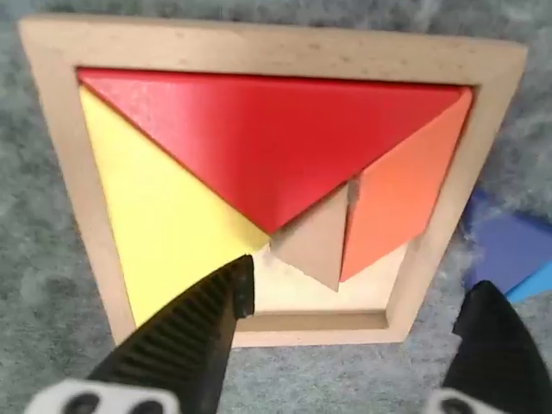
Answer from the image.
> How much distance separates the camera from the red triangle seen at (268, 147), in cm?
Looks like 10.7 cm.
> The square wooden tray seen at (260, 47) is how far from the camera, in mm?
The square wooden tray seen at (260, 47) sits about 93 mm away.
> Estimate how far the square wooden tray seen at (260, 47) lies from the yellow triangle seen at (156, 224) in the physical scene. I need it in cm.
Roughly 6.1 cm.
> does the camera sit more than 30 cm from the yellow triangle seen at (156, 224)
no
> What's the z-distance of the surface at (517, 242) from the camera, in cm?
Estimated at 13.8 cm.
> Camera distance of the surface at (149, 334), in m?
0.091 m or so.
